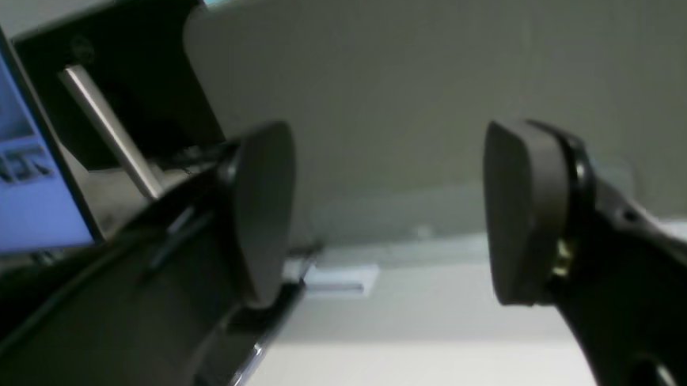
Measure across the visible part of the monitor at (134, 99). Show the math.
Actual size ≈ 42.5 cm
Edge pixels: (101, 6), (156, 161)
Size in the image = √((156 - 101)² + (161 - 6)²) = 164 px
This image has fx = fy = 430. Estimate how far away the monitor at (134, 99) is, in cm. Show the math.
Distance = focal length · actual size / size in the image = 430 · 42.5 / 164 = 111.4 cm
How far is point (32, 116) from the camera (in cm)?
70.0
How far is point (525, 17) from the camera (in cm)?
55.6
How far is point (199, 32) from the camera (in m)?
0.679
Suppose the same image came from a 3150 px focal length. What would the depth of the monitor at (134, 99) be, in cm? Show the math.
Distance = focal length · actual size / size in the image = 3150 · 42.5 / 164 = 816.3 cm
